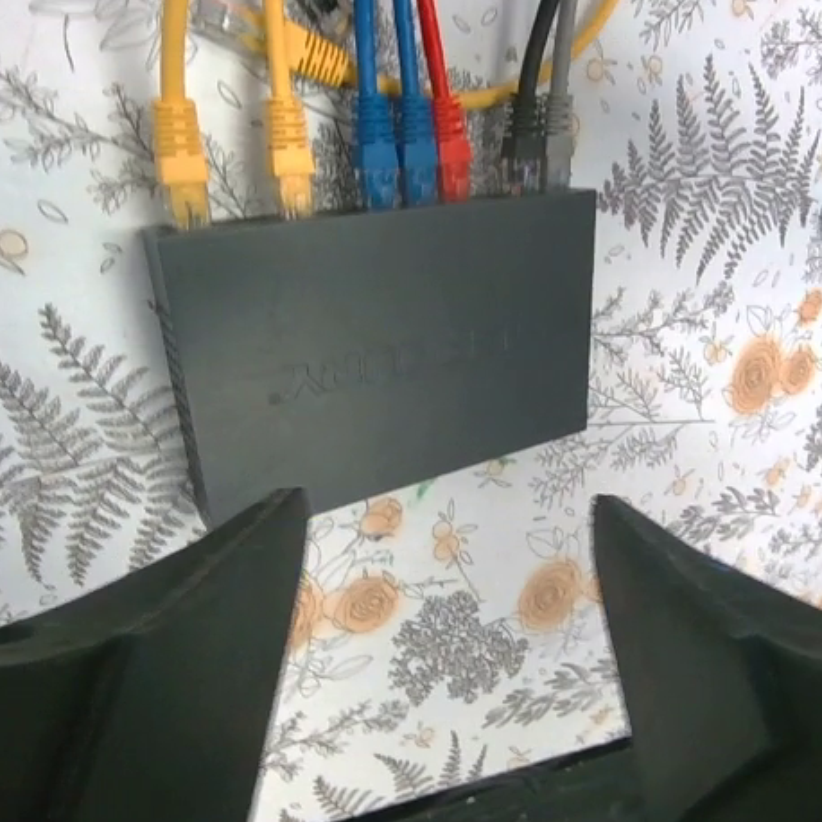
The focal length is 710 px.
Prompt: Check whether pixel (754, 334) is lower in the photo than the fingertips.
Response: no

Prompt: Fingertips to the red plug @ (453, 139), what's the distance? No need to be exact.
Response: 6 inches

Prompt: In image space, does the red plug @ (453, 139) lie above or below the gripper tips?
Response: above

